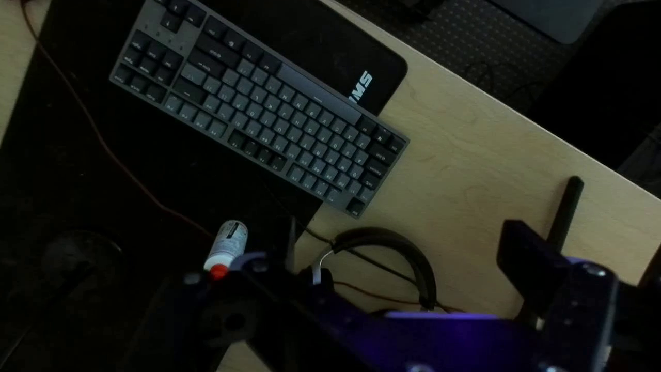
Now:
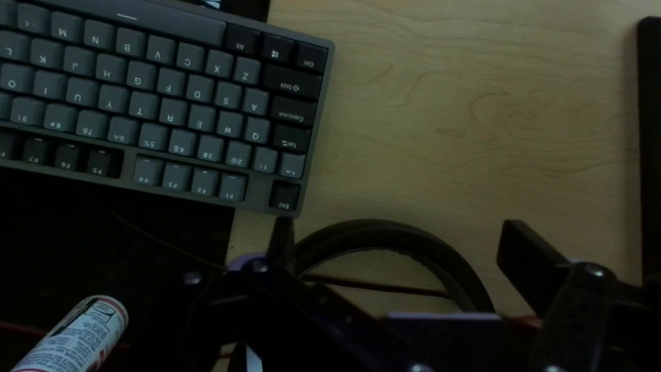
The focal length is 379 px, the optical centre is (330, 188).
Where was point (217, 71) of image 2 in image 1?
[349, 137]
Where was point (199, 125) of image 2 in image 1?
[330, 160]
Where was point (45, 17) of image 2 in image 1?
[279, 87]
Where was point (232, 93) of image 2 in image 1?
[351, 150]
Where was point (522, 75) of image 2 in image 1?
[499, 183]
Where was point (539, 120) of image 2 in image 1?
[499, 208]
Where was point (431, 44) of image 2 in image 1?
[458, 152]
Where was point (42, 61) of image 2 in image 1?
[269, 107]
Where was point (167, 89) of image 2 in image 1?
[322, 138]
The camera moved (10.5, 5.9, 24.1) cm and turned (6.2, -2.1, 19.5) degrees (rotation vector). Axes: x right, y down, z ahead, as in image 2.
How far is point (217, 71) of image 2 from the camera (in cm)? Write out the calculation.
Same point in image 1: (349, 137)
Lens distortion: small
Without the rotation = (349, 137) rotated by (-6.2, 2.1, -19.5) degrees = (351, 172)
Shift in x = 351 − 217 = 134 px
Pixels from centre = 351 − 330 = 21 px
Depth = (focal length × move right − pixels from centre × move ahead) / shift = (379 × 10.5 − 21 × 24.1) / 134 = (3979.5 − 506.1) / 134 = 3473.4 / 134 = 25.9 cm
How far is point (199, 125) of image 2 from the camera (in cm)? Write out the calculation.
Same point in image 1: (330, 160)
Lens distortion: small
Without the rotation = (330, 160) rotated by (-6.2, 2.1, -19.5) degrees = (341, 200)
Shift in x = 341 − 199 = 142 px
Pixels from centre = 341 − 330 = 11 px
Depth = (focal length × move right − pixels from centre × move ahead) / shift = (379 × 10.5 − 11 × 24.1) / 142 = (3979.5 − 265.1) / 142 = 3714.4 / 142 = 26.2 cm
